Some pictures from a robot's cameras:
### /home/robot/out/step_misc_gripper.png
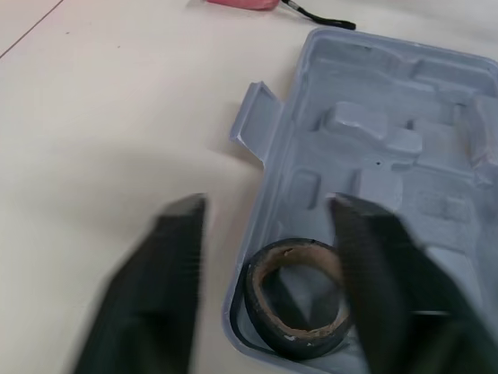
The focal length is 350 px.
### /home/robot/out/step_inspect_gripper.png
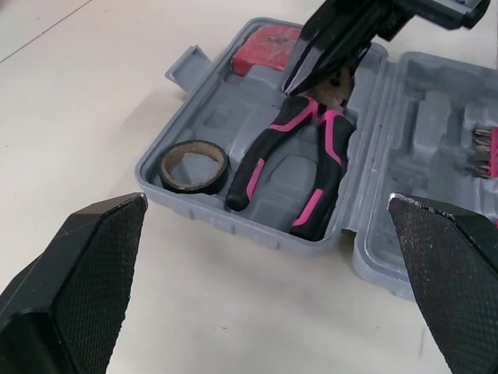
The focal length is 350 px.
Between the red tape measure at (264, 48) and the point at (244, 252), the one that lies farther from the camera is the red tape measure at (264, 48).
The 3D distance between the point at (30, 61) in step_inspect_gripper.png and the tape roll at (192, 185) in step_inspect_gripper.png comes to 21.4 cm.
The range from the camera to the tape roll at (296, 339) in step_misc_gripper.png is 12.1 cm.
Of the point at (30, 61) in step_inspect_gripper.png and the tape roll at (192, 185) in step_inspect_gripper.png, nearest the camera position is the tape roll at (192, 185) in step_inspect_gripper.png.
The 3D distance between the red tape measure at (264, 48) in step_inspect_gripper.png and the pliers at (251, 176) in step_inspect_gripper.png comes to 12.9 cm.
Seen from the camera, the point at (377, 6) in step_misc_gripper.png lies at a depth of 27.5 cm.
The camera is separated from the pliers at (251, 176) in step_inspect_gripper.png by 20.3 cm.
